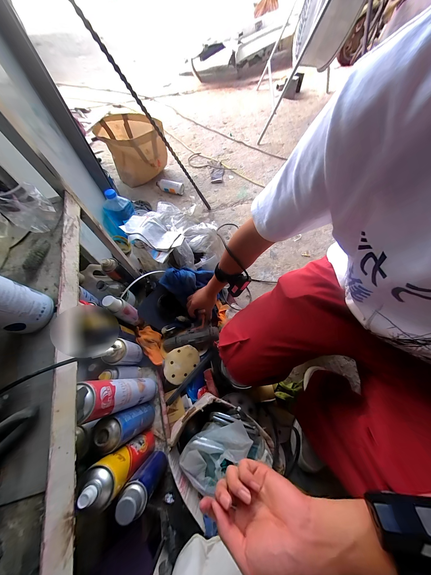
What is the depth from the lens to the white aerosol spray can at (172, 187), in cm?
107.7
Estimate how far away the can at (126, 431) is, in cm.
43.9
